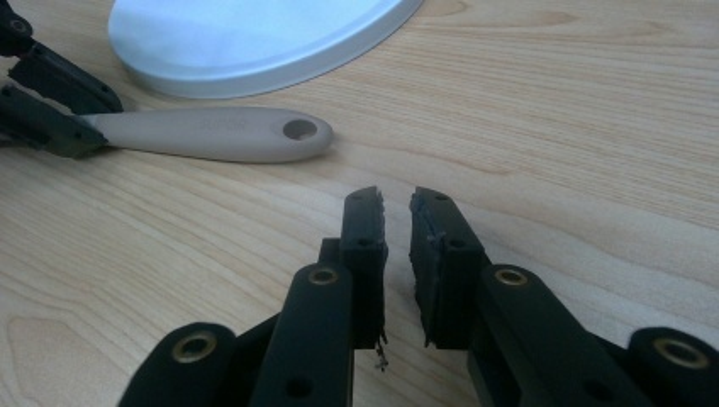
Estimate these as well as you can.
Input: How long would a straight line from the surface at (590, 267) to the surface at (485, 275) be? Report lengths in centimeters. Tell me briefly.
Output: The distance is about 6.1cm.
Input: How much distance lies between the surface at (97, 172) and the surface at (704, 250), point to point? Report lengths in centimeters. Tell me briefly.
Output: That's roughly 24.0cm.
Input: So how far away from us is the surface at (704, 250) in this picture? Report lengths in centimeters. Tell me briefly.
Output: Maybe 10.8cm.
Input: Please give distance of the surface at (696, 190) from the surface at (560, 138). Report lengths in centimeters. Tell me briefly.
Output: It's about 4.3cm.
